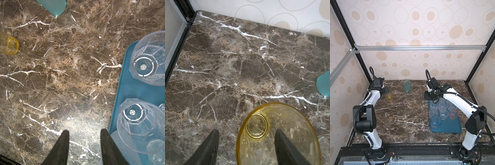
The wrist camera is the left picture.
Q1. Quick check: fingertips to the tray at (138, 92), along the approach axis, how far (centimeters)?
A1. 14.2 centimeters

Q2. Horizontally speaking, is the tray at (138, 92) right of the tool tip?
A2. Yes

